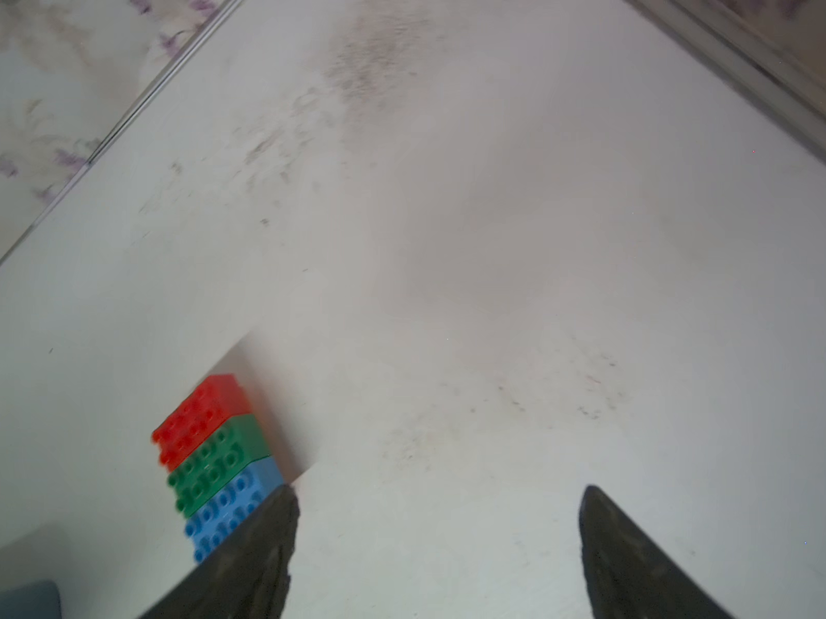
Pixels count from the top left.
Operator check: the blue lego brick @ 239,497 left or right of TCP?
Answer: left
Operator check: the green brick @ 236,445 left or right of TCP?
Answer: left
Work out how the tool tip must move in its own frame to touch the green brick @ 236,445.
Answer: left by 12.6 cm / down by 8.7 cm / forward by 10.0 cm
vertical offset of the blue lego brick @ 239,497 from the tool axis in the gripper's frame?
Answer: down by 10.8 cm
